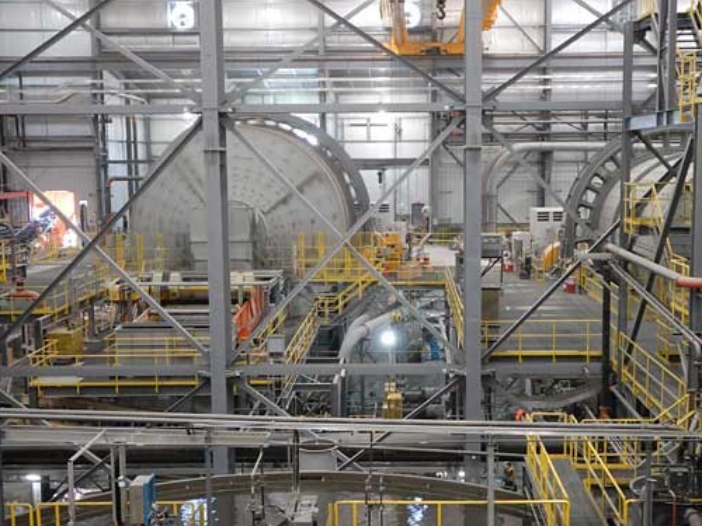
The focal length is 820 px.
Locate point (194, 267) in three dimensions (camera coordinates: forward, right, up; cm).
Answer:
(2533, -475, -13)

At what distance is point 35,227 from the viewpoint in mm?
24409

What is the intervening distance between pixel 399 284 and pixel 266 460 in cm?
933

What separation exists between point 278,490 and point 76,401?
28.4ft

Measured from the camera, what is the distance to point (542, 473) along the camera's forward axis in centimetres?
1157

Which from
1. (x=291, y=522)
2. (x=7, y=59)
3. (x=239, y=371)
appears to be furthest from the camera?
(x=7, y=59)

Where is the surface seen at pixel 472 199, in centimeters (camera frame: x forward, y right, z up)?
(1633, 243, 126)

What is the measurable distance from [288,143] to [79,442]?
16425 mm

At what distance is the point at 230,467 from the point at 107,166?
91.1 feet

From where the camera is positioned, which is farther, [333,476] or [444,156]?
[444,156]

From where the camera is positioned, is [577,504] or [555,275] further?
[555,275]

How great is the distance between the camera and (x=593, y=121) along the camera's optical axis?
127 feet

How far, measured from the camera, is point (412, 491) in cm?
1263

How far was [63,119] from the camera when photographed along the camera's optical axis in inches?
1629

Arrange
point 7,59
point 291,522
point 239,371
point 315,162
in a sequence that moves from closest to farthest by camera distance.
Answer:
point 291,522 < point 239,371 < point 315,162 < point 7,59

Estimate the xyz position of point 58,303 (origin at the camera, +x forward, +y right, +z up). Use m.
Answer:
(24.73, -8.61, -1.20)

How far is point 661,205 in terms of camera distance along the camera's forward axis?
22375mm

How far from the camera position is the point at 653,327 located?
1986 centimetres

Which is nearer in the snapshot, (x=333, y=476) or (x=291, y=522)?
(x=291, y=522)

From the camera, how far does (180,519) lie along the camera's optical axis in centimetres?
1144

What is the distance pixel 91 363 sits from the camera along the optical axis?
21.3 metres

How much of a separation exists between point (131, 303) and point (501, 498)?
50.4 feet

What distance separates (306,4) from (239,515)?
33.7 m
